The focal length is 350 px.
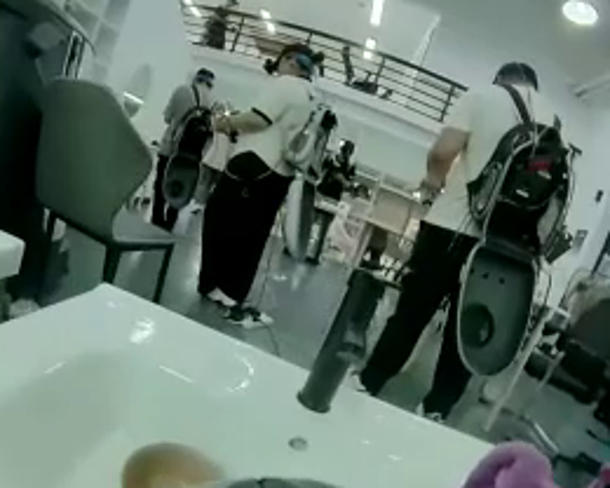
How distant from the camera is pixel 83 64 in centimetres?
104.6

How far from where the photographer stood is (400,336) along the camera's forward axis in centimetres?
131.2

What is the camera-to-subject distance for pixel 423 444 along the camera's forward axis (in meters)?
0.39

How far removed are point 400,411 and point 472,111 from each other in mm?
1125

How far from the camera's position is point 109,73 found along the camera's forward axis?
8.102 feet

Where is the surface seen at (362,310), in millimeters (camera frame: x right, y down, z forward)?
(61, 69, 365)

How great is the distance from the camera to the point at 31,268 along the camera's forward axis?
98.4 cm

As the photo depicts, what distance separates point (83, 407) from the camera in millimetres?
248

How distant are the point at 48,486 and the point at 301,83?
1.79 m

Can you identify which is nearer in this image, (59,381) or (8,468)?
(8,468)

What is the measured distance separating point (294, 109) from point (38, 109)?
1093 millimetres

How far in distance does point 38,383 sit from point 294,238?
1.54 m

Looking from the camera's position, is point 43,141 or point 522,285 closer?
point 43,141

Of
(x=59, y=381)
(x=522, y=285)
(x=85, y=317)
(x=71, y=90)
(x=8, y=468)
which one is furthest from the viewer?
(x=522, y=285)

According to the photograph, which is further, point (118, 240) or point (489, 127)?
point (489, 127)

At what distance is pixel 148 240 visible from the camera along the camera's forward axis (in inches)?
41.40

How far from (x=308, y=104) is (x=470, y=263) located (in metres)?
1.04

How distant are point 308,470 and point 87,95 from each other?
37.68 inches

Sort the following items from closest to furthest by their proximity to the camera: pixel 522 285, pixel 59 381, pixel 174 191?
1. pixel 59 381
2. pixel 522 285
3. pixel 174 191

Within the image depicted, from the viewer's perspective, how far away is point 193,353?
1.299ft

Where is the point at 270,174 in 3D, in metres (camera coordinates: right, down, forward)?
(-0.161, -0.338, 1.714)

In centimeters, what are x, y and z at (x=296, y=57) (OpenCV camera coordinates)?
(-2.5, -95.7, 175.3)

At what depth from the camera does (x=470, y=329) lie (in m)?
1.07
